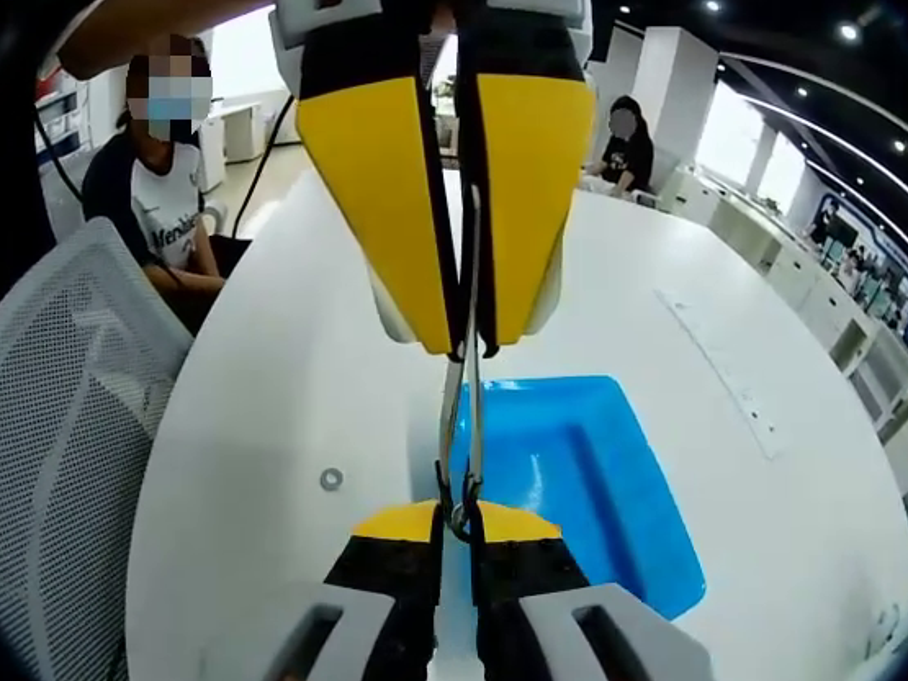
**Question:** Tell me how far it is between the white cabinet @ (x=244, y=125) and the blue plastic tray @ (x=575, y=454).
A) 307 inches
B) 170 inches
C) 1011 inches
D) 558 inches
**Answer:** B

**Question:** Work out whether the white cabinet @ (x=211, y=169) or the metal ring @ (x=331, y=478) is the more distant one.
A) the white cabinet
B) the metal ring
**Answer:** A

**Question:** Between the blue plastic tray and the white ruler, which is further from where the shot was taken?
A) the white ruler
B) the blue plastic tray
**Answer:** A

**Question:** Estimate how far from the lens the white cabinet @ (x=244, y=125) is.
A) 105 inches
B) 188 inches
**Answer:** A

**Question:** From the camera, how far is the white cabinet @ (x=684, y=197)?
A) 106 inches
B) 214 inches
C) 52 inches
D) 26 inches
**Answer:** A

